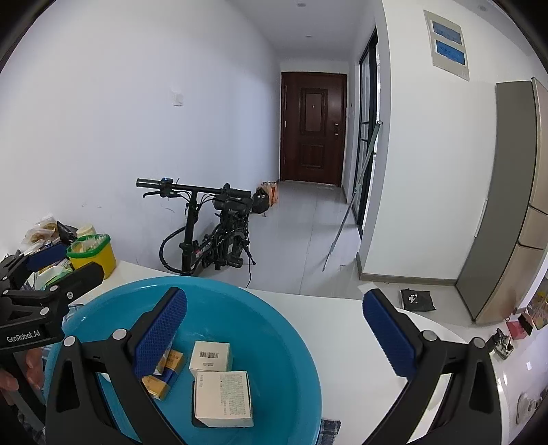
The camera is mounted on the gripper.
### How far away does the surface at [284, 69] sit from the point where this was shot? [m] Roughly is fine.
The surface at [284, 69] sits about 3.09 m away.

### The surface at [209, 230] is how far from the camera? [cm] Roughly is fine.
Roughly 176 cm.

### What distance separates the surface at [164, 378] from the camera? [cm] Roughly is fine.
The depth is 21 cm.

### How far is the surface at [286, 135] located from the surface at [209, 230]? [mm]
Roughly 2817 mm in a straight line.

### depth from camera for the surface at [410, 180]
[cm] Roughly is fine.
117 cm.

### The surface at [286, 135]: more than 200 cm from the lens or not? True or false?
True.

